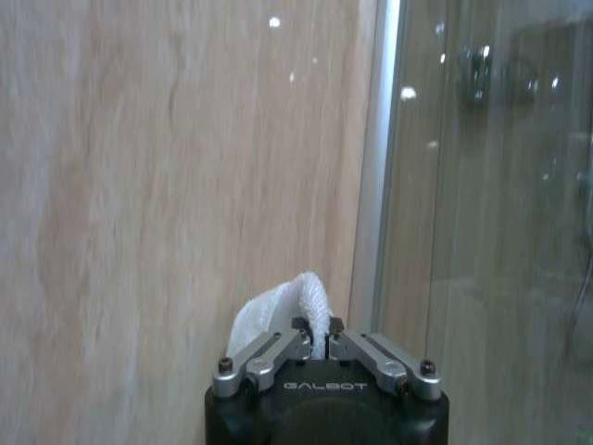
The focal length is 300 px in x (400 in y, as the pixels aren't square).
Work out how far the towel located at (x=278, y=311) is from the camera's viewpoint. Around 20.5 centimeters.
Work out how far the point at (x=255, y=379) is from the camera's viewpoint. Around 12.5 centimeters.
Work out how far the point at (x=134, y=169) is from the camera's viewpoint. Around 20.8 centimeters.
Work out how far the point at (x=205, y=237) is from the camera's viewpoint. Around 25.6 centimeters.
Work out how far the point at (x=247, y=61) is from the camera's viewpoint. Around 27.9 centimeters.
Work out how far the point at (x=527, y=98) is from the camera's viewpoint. Around 39.6 centimeters.
